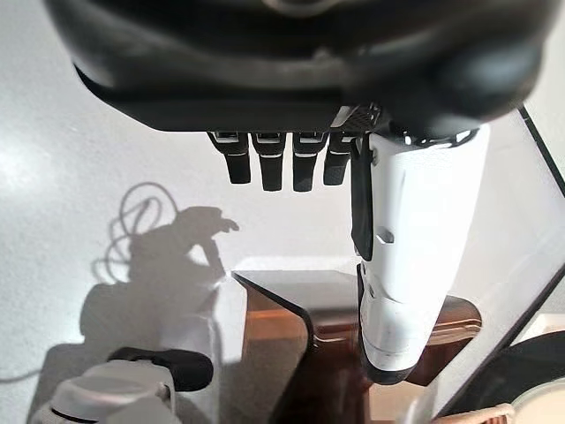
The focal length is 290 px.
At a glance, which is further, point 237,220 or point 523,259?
point 523,259

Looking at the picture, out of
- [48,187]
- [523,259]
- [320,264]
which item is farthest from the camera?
[523,259]

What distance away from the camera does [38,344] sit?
0.471 meters

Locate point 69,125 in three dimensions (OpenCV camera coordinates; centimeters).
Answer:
(-43.4, -16.3, 56.1)

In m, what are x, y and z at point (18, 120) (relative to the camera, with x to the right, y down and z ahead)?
(-0.506, -0.164, 0.529)

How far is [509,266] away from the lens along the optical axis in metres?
0.977

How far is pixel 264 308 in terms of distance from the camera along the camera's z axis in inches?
25.21

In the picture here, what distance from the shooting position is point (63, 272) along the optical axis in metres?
0.507

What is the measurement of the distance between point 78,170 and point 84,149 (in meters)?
0.043

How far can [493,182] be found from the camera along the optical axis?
1022 millimetres

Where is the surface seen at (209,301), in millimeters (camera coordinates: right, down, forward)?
(-168, 193, 596)

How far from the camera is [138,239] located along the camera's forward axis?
0.568m

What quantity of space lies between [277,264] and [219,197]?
0.678 feet

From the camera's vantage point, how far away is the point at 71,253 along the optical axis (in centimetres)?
51.8

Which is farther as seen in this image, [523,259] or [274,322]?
[523,259]

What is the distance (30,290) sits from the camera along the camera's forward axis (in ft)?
1.584

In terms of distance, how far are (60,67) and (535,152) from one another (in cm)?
158.0

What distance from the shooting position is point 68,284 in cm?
50.7

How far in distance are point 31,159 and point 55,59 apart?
0.714ft

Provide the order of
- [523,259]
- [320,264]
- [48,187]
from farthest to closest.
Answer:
[523,259] > [320,264] > [48,187]

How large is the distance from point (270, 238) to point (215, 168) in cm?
20.7

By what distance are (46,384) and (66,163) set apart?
38.3 centimetres
